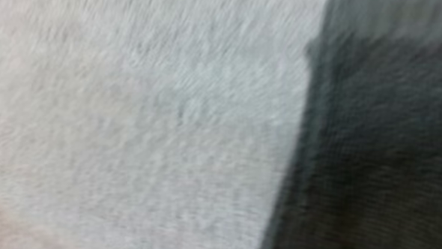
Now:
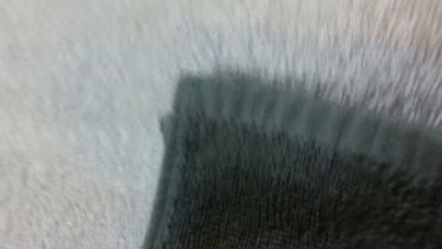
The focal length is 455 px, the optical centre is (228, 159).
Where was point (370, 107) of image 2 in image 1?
out of view
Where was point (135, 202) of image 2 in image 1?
[279, 135]
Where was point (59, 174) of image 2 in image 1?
[200, 111]
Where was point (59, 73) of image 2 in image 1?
[197, 7]
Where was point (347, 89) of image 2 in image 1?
out of view
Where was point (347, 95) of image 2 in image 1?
out of view
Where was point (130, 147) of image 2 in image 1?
[272, 78]
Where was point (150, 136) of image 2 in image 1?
[294, 65]
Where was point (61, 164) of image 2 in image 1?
[202, 101]
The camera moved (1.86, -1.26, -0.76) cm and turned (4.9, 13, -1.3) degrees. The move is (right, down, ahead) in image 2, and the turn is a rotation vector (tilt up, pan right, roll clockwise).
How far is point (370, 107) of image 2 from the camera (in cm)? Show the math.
Same point in image 1: out of view, so can't triangulate
Estimated depth ≈ 17.1 cm
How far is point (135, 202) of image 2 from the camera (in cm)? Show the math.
Same point in image 1: (279, 135)
Lens distortion: small
Corrected for the turn = (279, 135) rotated by (-4.9, -13, 1.3) degrees = (175, 174)
Parallax in x = 175 - 135 = 40 px
Pixels from centre = 175 - 228 = -53 px
Depth = (focal length × move right - pixels from centre × move ahead) / parallax = (455 × 1.86 - (-53) × (-0.76)) / 40 = (846.3 - 40.28) / 40 = 806.02 / 40 = 20.2 cm
